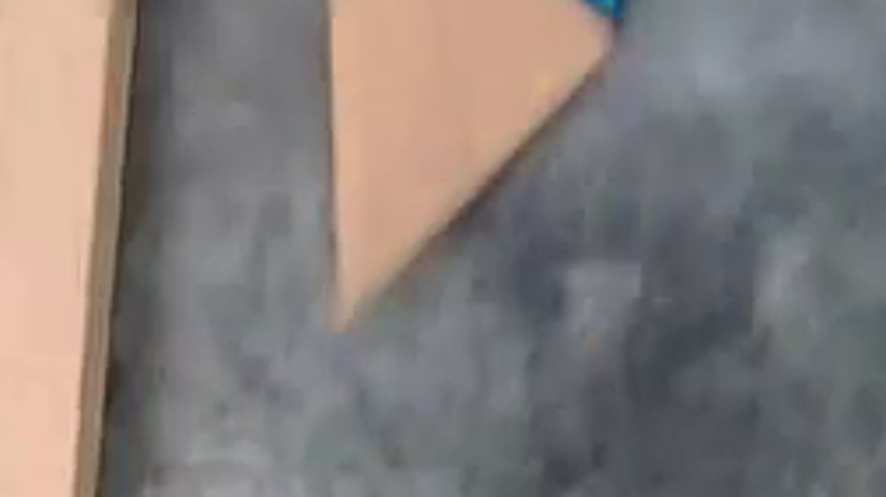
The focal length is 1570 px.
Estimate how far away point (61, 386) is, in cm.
13.6
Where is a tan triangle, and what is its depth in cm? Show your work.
Position in the image: (460, 40)
Edges: (333, 42), (610, 34)
Size in pixels = sqrt((610 - 333)**2 + (42 - 34)**2) = 277 px
True size ~ 2.4 cm
Distance = focal length * true size / size in pixels = 1570 * 2.4 / 277 = 13.6 cm
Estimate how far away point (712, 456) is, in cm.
14.8
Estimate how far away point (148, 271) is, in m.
0.145
